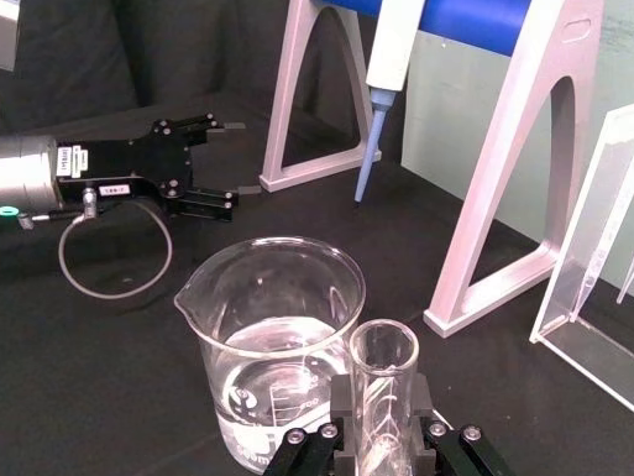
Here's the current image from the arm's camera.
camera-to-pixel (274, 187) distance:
573 mm.
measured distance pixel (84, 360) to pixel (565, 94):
395 mm.
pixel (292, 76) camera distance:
514 mm.
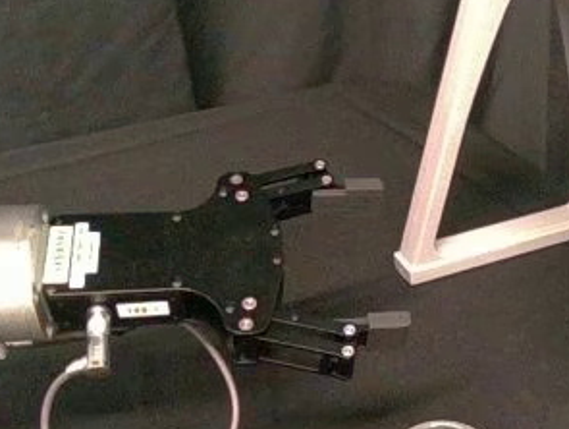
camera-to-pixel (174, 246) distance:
330 mm.
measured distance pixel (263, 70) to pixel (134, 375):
425 mm.
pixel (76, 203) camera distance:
625 mm.
